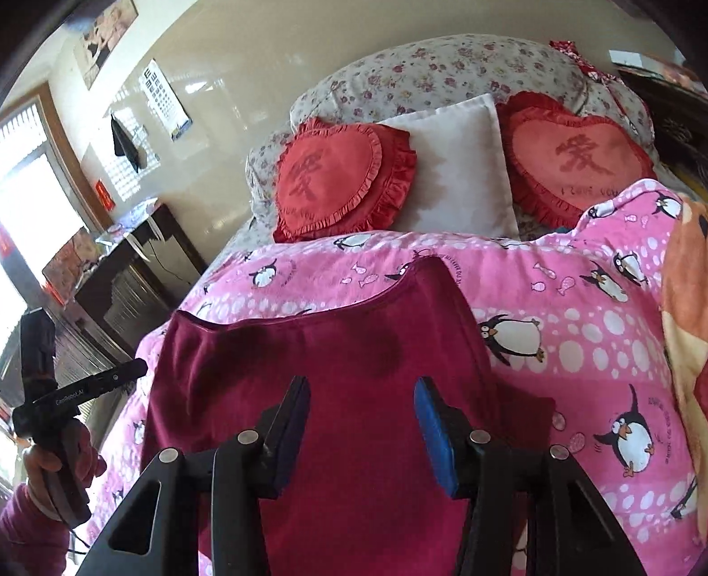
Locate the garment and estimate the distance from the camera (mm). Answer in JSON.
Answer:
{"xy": [310, 345], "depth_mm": 229}

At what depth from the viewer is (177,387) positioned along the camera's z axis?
9.39 inches

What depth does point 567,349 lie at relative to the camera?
13.8 cm

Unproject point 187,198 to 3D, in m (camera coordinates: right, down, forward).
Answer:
(-0.984, -0.553, 1.371)

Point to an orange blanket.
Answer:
[687, 309]

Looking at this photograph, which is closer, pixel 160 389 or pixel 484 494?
pixel 484 494

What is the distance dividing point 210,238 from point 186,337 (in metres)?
1.51

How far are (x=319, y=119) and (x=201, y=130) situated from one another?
0.83m

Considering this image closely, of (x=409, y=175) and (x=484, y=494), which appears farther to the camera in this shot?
(x=409, y=175)

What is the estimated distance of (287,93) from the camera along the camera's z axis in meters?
0.91

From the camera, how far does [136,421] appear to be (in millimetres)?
308

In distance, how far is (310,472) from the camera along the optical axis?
15.3 cm

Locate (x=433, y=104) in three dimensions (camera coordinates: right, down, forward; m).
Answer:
(0.197, -0.470, 0.568)

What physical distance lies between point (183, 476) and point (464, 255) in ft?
0.89

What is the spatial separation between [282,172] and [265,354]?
0.62 metres

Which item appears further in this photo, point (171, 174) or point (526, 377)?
point (171, 174)

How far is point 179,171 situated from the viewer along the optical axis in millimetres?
1245

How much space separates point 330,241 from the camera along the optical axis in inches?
14.63

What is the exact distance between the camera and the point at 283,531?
12.5 cm
